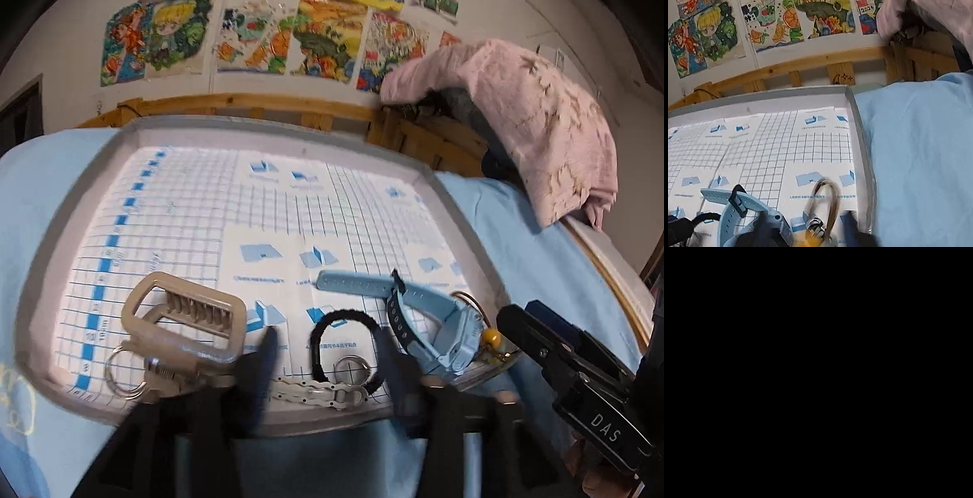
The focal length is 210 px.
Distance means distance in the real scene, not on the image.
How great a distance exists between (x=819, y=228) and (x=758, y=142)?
0.483 ft

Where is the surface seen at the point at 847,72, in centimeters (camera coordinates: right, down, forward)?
(12.6, -24.3, 97.6)

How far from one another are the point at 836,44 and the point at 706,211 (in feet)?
3.13

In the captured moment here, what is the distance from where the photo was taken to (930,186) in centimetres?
13.8

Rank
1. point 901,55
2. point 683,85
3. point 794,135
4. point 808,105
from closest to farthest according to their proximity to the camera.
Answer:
point 794,135
point 808,105
point 901,55
point 683,85

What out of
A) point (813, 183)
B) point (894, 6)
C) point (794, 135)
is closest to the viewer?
point (813, 183)

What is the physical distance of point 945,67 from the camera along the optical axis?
0.50m

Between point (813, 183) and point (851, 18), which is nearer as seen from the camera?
point (813, 183)

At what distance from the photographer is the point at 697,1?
0.91 m

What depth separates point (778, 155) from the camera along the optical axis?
22.8cm

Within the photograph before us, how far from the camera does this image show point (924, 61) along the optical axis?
0.67 metres

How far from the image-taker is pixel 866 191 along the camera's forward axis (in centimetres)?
15.6

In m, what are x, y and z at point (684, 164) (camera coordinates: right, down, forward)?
(-0.180, 0.048, 0.233)

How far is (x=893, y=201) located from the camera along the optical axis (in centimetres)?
14.0

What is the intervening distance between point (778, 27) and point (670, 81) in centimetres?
80.6

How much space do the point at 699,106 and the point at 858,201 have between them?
29.8cm

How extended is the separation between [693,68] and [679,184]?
44.65 inches

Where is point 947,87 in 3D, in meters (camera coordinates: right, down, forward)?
(0.182, -0.060, 0.262)

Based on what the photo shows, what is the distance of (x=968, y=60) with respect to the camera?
12.71 inches

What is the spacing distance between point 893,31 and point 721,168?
750 millimetres

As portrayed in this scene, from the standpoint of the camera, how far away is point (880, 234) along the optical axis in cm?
11.8

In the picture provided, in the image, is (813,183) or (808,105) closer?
(813,183)

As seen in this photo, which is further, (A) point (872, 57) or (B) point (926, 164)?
(A) point (872, 57)
